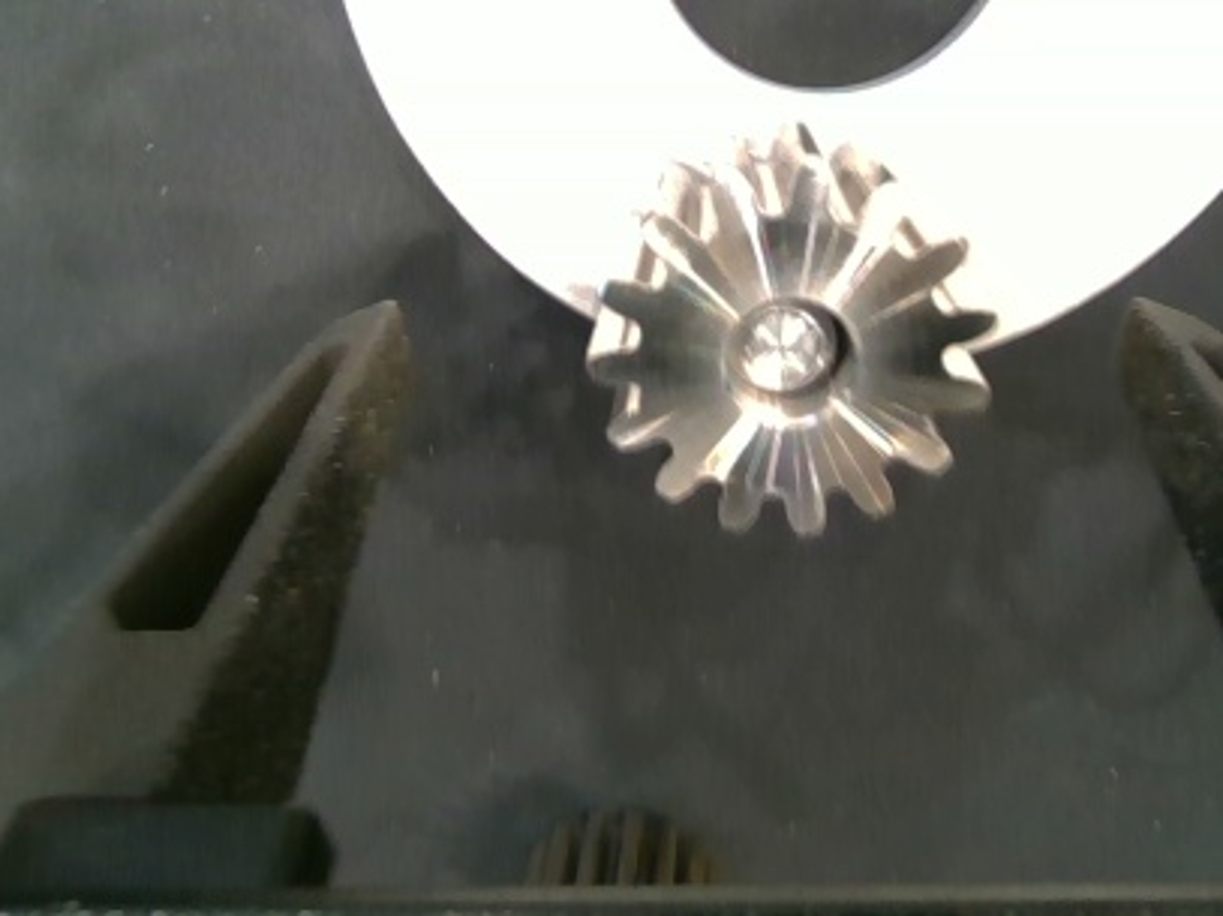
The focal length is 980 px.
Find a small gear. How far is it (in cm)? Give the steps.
Location: (782, 334)
Edge pixels: (723, 484), (886, 173)
Size in pixels = sqrt((886 - 723)^2 + (484 - 173)^2) = 351 px
True size: about 4.3 cm
Distance = focal length * true size / size in pixels = 980 * 4.3 / 351 = 12.0 cm
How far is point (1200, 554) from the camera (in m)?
0.107
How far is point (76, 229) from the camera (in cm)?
16.1
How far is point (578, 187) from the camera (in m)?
0.147
